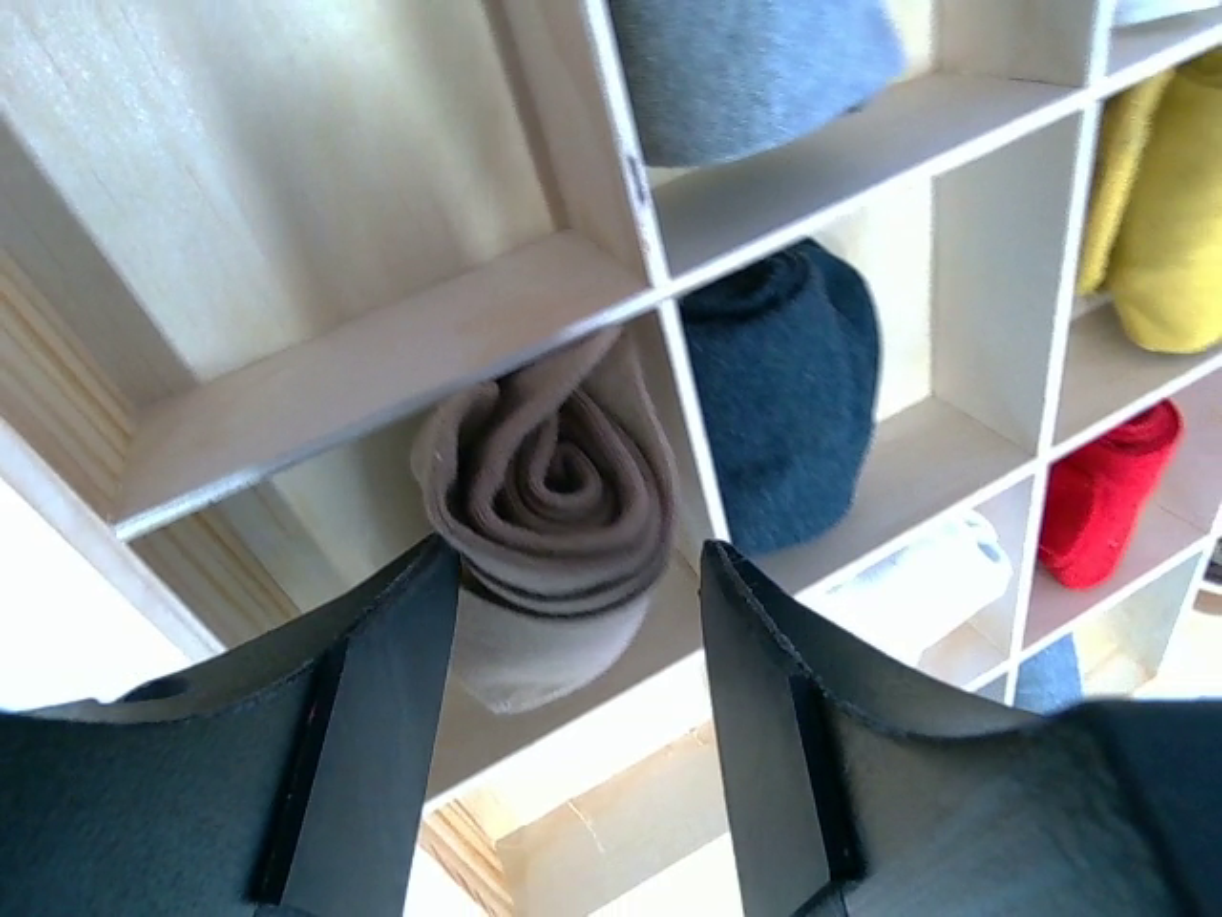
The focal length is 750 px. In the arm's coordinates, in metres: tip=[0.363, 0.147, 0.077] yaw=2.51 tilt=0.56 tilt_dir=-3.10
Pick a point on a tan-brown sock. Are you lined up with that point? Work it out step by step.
Tan-brown sock: at (554, 512)
Spot straight below the gripper: (578, 552)
Offset right in the image ≈ -0.002 m
Offset up in the image ≈ 0.008 m
Image right, in the arm's axes = (cos(yaw), sin(yaw)) = (cos(2.51), sin(2.51)) = (-0.807, 0.590)
Image up, in the arm's axes = (-sin(yaw), cos(yaw)) = (-0.590, -0.807)
Move = offset right · image right + offset up · image up = -0.002 · (-0.807, 0.590) + 0.008 · (-0.590, -0.807) = (-0.003, -0.008) m
New position = tip + move = (0.363, 0.147) + (-0.003, -0.008) = (0.360, 0.139) m
Distance to move = √((-0.003)² + (-0.008)²) = 0.009 m
Lined up (within 0.02 m)? 0.009 < 0.02, so yes
